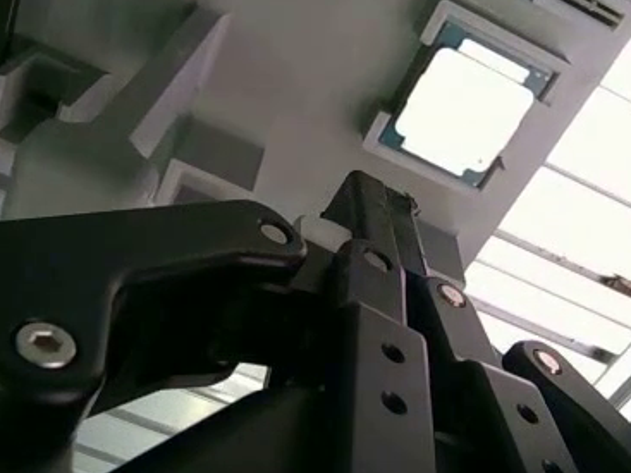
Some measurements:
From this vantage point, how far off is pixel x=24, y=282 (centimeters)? 7.8 cm
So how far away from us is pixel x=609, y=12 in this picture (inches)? 9.1 in
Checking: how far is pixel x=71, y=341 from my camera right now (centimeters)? 7.3 cm
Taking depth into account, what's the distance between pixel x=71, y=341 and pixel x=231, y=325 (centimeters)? 4.0 cm
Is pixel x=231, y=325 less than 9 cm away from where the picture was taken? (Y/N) N
